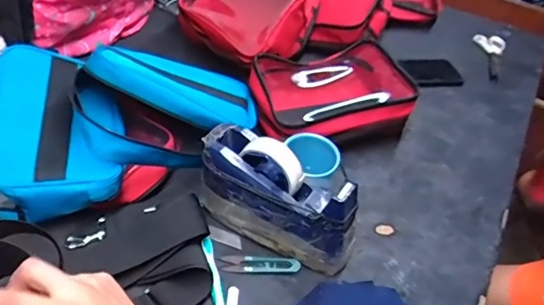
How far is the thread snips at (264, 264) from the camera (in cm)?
58.7
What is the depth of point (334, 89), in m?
0.729
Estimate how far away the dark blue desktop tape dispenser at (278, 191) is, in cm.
58.8
